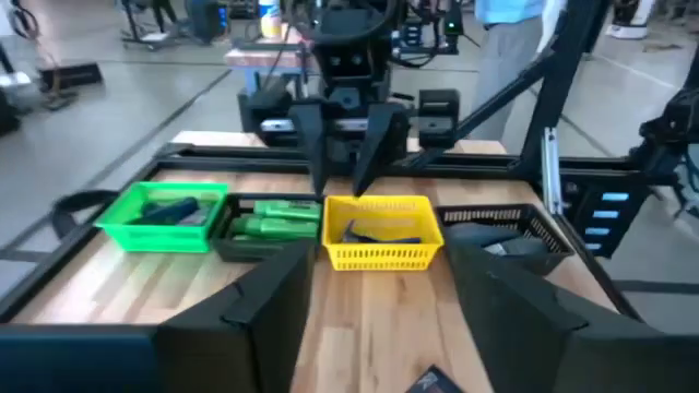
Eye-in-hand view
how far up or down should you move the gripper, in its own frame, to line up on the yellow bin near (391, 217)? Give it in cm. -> You'd move 15.8 centimetres down.
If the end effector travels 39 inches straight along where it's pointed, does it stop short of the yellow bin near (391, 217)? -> No.
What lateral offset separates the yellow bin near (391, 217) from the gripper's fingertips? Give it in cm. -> From here, 4.9 centimetres right.
